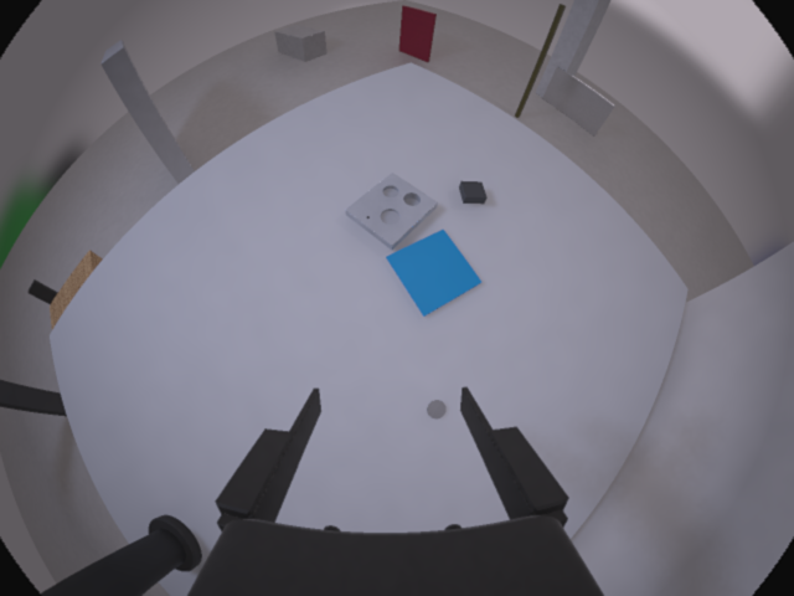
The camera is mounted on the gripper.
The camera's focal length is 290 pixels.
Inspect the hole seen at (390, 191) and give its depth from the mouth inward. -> 0.7 cm
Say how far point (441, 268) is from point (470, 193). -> 13.6 cm
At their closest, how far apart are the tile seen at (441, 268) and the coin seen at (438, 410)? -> 10.2 cm
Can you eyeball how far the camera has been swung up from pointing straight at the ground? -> 20 deg
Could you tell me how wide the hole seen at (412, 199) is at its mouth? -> 2.5 cm
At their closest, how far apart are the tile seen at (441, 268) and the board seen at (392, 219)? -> 0.6 cm
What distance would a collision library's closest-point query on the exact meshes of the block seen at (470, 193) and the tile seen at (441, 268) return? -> 6.4 cm
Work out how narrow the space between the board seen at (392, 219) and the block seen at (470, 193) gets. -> 4.4 cm
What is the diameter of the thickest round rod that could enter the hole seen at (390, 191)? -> 2.4 cm
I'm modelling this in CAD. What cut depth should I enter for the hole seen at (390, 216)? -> 0.5 cm
